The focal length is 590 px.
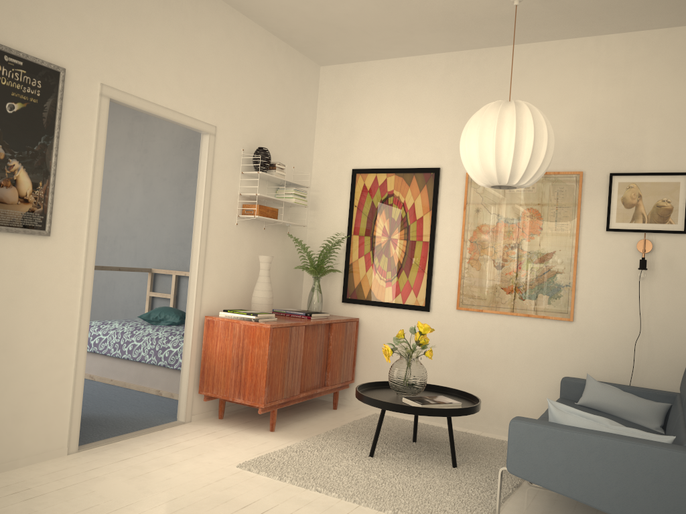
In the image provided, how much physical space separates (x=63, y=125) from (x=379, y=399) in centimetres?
233

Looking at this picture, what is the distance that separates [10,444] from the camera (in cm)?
292

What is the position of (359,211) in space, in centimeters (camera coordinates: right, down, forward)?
(14, -34, 497)

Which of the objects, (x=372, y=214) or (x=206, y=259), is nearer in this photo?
(x=206, y=259)

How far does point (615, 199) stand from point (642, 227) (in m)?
0.26

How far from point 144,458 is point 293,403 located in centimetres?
116

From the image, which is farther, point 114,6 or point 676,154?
point 676,154

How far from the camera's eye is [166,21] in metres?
3.66

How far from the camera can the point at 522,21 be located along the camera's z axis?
4.05 metres

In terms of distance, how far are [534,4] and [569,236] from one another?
5.14ft

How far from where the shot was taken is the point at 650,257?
3.94 meters

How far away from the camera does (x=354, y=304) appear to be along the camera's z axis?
4.96 metres

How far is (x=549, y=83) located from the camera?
14.2 feet

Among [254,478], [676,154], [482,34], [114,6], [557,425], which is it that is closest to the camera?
[557,425]

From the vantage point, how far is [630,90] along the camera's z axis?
406 centimetres

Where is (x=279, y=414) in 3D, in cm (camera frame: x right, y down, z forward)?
(-48, 121, 443)

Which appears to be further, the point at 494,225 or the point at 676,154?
the point at 494,225

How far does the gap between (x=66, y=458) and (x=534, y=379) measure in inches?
120

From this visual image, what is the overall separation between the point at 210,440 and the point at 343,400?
1520 millimetres

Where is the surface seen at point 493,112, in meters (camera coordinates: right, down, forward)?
(0.85, -0.80, 3.38)

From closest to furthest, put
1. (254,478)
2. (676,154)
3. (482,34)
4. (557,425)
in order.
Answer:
(557,425) < (254,478) < (676,154) < (482,34)

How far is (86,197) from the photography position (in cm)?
322

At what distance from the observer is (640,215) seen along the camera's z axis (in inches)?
156
